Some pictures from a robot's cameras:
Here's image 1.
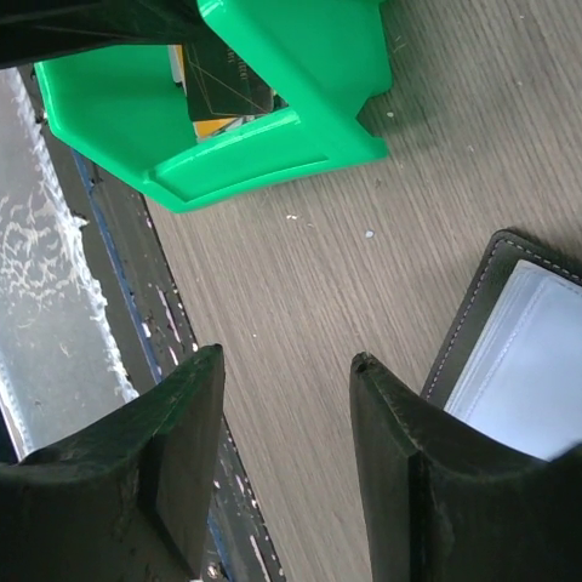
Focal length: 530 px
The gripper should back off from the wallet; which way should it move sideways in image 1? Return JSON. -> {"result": "left"}
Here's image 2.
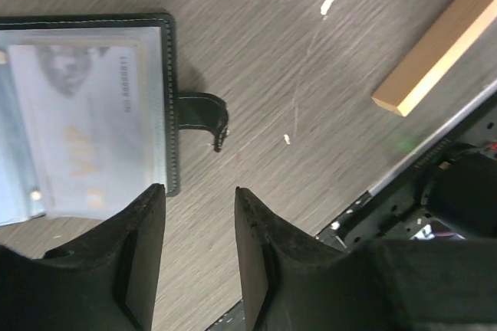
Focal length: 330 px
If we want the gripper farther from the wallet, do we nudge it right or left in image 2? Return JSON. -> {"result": "right"}
